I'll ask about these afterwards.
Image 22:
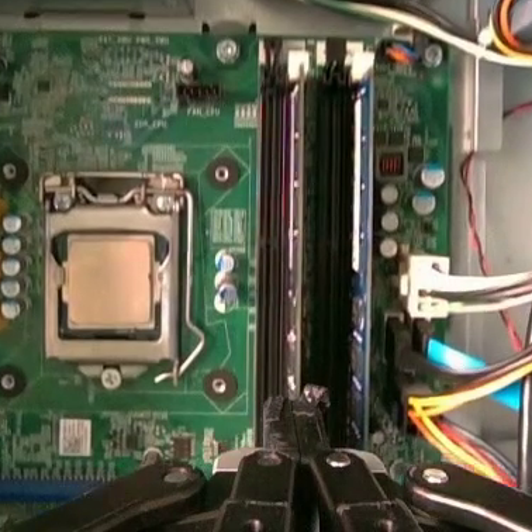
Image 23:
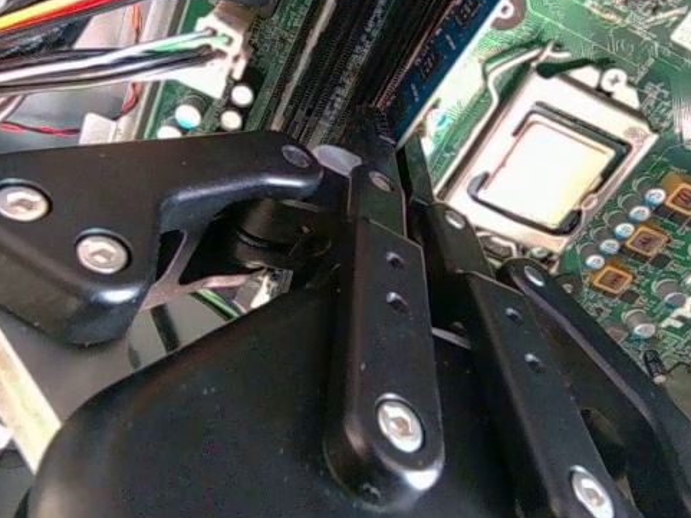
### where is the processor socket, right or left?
Right

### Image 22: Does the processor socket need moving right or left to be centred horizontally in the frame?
Right

